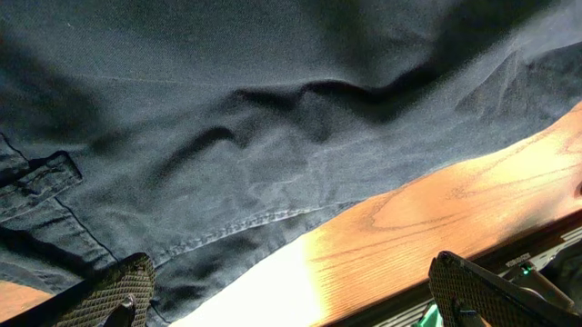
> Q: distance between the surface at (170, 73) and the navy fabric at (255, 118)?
3.9 cm
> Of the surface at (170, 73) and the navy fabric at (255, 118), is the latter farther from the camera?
yes
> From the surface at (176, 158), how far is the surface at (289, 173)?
5.6 cm
